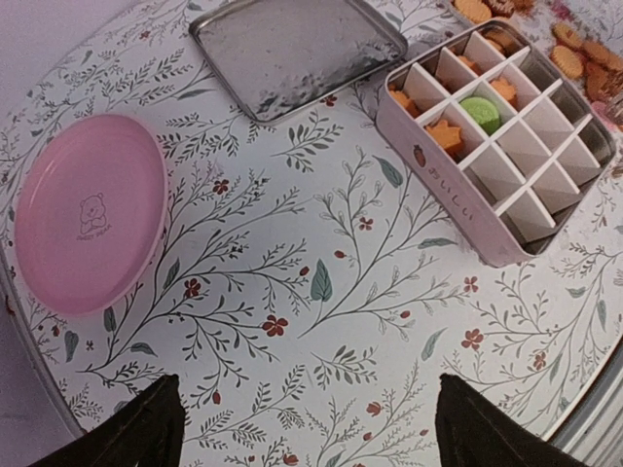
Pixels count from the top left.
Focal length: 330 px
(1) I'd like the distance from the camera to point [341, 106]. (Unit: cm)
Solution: It's roughly 29.2 centimeters from the lens.
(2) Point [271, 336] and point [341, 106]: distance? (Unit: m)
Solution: It comes to 0.211 meters.
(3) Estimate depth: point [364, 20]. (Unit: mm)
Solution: The camera is 313 millimeters from point [364, 20].
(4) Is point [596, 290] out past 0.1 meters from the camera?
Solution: Yes.
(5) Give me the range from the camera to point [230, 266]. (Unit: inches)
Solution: The depth is 10.4 inches.
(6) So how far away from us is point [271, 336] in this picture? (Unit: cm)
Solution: Maybe 25.1 centimeters.
